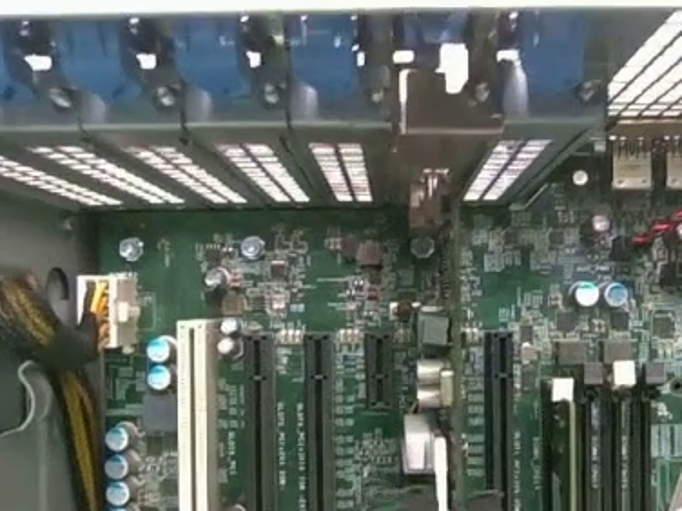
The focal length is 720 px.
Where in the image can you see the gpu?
(441,462)

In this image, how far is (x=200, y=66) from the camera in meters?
0.13

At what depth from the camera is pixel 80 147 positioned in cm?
16.2

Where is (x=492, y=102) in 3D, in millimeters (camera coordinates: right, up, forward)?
(30, 30, 140)

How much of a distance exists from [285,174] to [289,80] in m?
0.05

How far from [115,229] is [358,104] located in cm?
14.2

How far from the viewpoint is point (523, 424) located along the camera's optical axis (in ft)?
0.78

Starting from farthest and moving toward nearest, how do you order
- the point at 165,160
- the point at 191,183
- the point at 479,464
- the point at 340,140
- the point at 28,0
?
1. the point at 479,464
2. the point at 191,183
3. the point at 165,160
4. the point at 340,140
5. the point at 28,0

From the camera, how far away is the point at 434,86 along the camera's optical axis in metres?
0.14

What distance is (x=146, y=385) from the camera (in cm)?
24.9

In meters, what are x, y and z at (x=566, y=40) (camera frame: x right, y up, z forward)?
(0.040, 0.038, 0.125)

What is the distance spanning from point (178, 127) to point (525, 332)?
0.473 ft

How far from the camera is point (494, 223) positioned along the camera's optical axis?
0.805ft

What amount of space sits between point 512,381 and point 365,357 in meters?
0.05

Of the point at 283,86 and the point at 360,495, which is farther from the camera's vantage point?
the point at 360,495

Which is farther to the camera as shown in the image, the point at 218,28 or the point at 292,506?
the point at 292,506

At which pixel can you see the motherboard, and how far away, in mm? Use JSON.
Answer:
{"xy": [358, 299], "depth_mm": 247}

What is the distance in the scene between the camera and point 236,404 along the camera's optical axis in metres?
0.25

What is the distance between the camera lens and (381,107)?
142 mm
